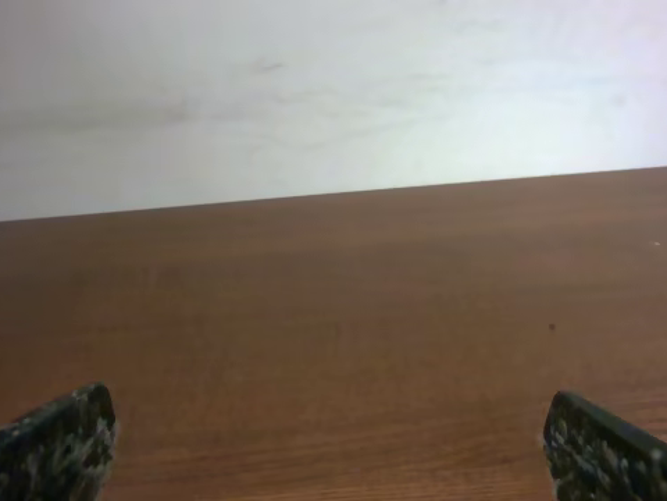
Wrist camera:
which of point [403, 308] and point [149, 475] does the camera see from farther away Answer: Probably point [403, 308].
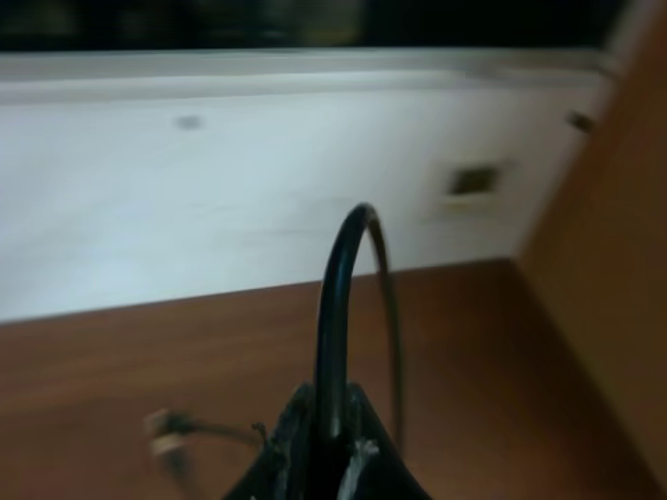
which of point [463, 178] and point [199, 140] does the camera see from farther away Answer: Probably point [463, 178].
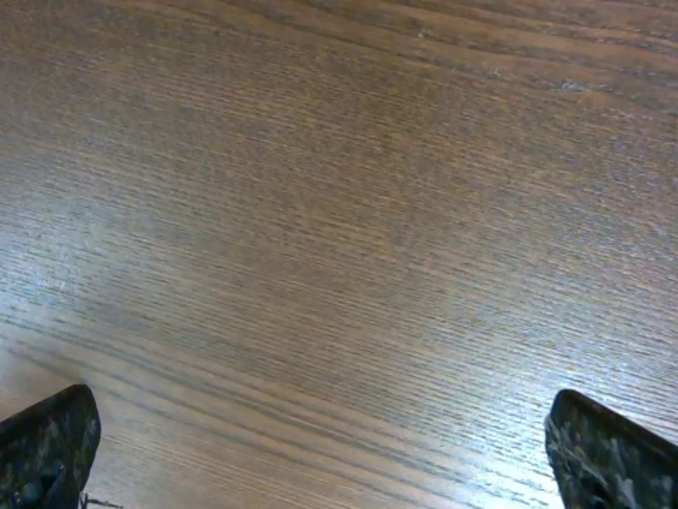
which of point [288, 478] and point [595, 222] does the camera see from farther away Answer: Probably point [288, 478].
